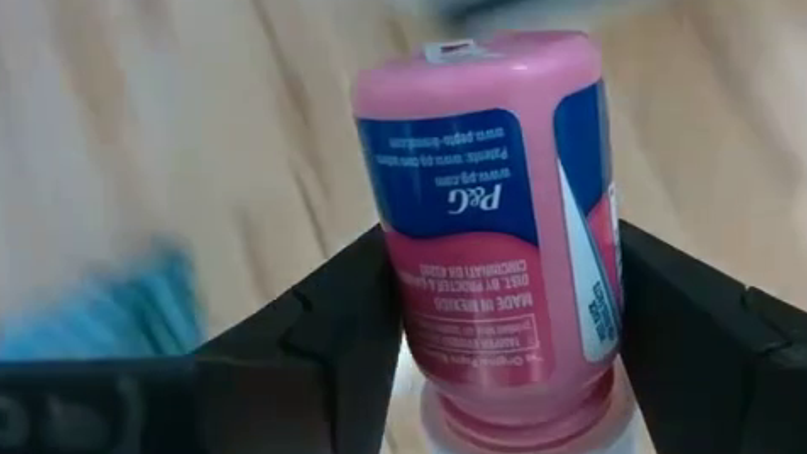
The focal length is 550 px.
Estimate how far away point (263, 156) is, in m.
0.308
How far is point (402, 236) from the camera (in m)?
0.080
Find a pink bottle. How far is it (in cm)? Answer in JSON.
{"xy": [492, 232], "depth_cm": 7.4}
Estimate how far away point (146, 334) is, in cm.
29.2
